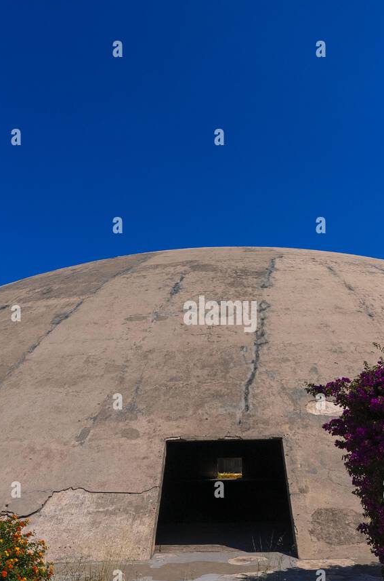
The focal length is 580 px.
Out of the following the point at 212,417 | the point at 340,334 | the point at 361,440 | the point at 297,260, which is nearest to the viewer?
the point at 361,440

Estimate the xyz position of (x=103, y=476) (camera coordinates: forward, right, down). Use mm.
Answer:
(10417, -1617, 3394)

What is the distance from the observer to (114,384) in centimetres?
1232

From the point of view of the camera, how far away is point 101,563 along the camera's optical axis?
8890 millimetres

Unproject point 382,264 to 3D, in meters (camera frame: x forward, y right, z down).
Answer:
(18.93, 6.23, -0.83)

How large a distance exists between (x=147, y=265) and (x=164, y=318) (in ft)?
13.5

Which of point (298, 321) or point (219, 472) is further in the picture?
point (219, 472)

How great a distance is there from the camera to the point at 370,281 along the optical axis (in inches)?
650

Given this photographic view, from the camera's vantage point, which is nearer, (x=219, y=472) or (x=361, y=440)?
(x=361, y=440)

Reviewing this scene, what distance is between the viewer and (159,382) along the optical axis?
40.2 feet

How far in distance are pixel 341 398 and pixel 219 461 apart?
19.7 metres

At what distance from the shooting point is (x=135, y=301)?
1534cm

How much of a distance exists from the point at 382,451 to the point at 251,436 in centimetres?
398

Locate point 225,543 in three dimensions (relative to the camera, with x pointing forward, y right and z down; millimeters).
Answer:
(11590, 680, 5221)

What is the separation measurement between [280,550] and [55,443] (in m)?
4.70

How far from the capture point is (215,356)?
12.8 m

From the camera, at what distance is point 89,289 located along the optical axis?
1679 centimetres

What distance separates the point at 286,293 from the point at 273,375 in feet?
11.7

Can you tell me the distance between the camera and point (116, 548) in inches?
363

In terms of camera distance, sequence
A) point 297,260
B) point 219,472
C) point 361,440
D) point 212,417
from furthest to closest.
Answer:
1. point 219,472
2. point 297,260
3. point 212,417
4. point 361,440

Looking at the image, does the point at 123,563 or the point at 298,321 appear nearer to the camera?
the point at 123,563

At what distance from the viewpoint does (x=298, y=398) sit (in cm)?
1157

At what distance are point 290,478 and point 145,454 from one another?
2696mm
